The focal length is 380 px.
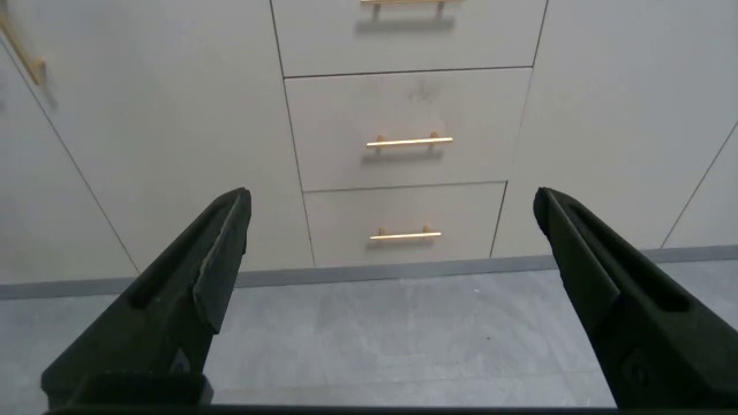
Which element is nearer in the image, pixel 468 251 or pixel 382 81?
pixel 382 81

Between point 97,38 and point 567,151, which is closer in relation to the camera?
point 97,38

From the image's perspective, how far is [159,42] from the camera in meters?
0.581

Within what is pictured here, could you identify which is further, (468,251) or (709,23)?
(468,251)

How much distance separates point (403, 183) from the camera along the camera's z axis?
2.590 feet

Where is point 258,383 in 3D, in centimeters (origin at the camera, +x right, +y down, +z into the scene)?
(-21.4, 34.8, 74.3)

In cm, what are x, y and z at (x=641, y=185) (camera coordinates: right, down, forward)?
(63.9, -5.2, 87.2)

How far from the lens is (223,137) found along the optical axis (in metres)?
0.693

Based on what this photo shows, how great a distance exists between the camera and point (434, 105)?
2.241 feet

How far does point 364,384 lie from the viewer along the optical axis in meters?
0.727

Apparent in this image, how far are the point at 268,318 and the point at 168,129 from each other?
45.3cm

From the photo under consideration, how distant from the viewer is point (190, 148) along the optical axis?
2.306 feet

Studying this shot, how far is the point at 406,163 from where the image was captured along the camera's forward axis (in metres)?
0.757

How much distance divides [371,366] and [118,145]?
640 millimetres

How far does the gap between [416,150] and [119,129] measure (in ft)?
1.788

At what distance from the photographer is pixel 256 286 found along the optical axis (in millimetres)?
931

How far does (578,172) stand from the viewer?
824mm

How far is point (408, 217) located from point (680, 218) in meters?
0.682

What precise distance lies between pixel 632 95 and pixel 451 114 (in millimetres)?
354

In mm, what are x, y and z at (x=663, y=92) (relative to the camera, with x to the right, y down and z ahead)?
(570, -220, 719)

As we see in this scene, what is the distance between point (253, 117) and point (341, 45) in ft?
0.662
